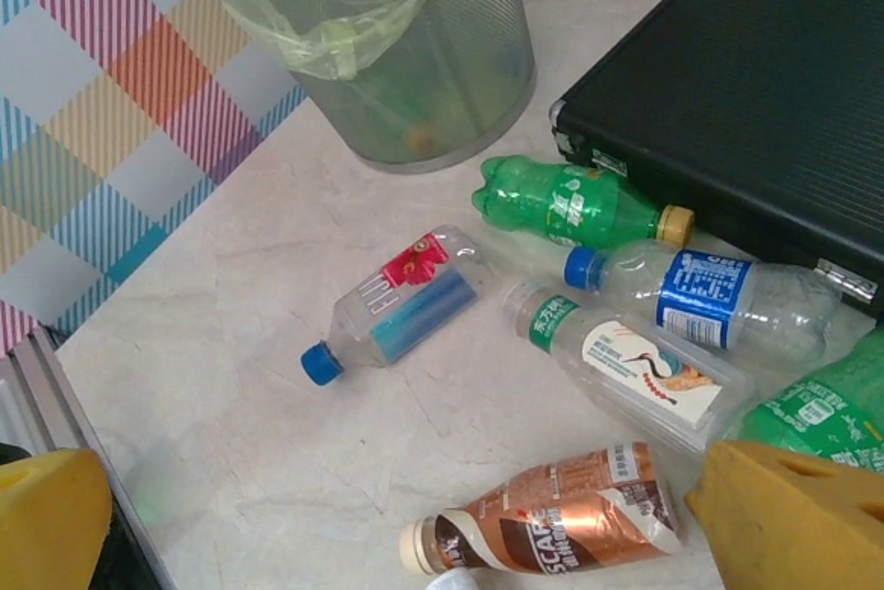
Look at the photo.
The black case seen at <733, 87> on the left side of the tool? (Y/N) N
how far forward must the claw go to be level with the black case seen at <733, 87>
[centimetres] Around 35.7 centimetres forward.
